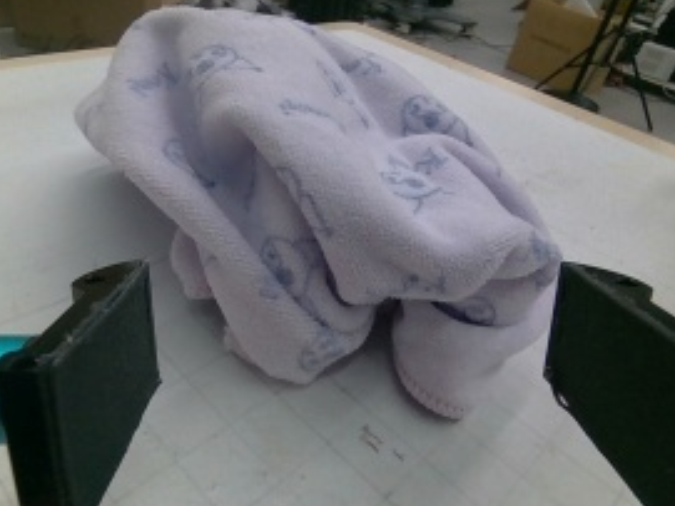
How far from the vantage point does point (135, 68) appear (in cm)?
18.2

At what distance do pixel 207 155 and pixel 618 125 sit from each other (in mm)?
470

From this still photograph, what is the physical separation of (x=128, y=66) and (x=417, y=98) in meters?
0.106

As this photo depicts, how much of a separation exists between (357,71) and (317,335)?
10.8cm

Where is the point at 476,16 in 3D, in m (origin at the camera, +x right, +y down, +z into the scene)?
(0.923, -1.579, 3.711)

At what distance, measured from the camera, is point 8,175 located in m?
0.249

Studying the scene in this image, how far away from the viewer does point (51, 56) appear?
0.415 meters

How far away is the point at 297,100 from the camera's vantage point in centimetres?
16.5

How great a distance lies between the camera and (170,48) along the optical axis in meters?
0.189

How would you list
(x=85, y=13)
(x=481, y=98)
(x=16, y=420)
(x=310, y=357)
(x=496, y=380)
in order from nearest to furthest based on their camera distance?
1. (x=16, y=420)
2. (x=310, y=357)
3. (x=496, y=380)
4. (x=481, y=98)
5. (x=85, y=13)

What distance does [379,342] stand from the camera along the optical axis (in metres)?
0.206

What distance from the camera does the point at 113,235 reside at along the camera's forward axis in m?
0.227

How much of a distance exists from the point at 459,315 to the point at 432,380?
23 mm

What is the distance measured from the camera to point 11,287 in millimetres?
191

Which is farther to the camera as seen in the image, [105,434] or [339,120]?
[339,120]

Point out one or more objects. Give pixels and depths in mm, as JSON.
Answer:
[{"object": "towel", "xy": [332, 193], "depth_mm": 147}]

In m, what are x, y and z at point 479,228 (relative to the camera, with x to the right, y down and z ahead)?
(0.039, -0.007, 0.152)

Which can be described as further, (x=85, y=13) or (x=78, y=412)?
(x=85, y=13)
